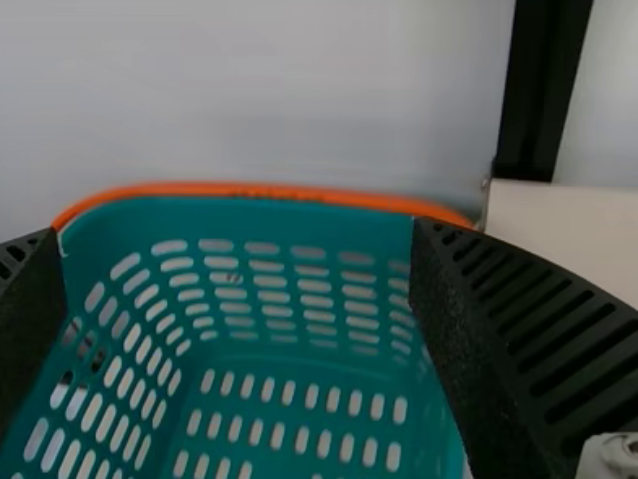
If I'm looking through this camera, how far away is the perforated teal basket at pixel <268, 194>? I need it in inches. 15.6 inches from the camera.
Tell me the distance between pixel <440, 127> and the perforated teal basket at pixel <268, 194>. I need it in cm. Approximately 15.5 centimeters.
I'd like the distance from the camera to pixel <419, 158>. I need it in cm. That's 50.6 centimeters.
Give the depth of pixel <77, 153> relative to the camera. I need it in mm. The depth is 618 millimeters.
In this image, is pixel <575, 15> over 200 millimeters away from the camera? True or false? true
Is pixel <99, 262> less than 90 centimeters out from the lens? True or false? true
